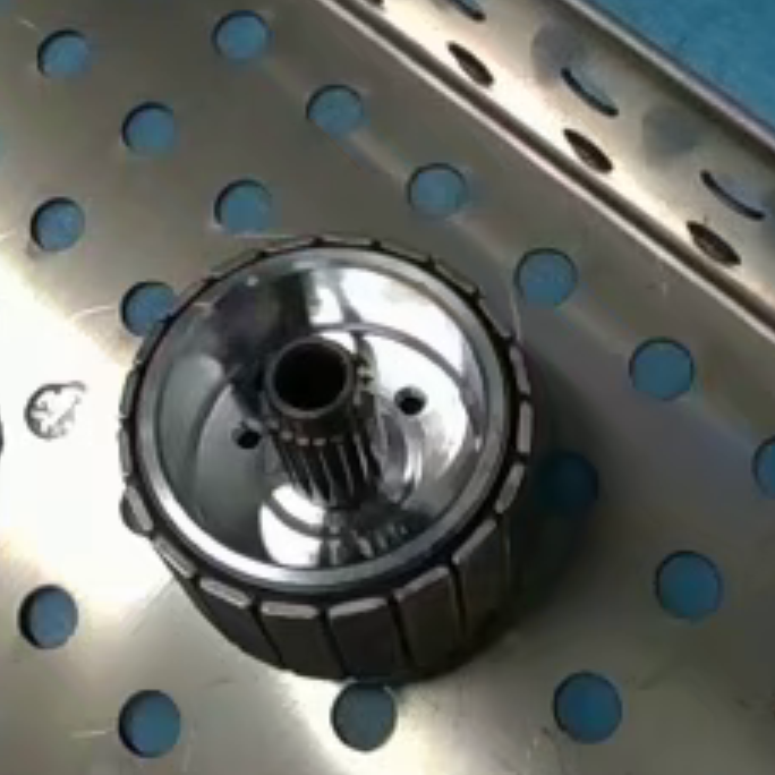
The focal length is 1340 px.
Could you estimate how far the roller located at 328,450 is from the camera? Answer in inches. 4.6
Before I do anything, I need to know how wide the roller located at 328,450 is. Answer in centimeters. 3.7
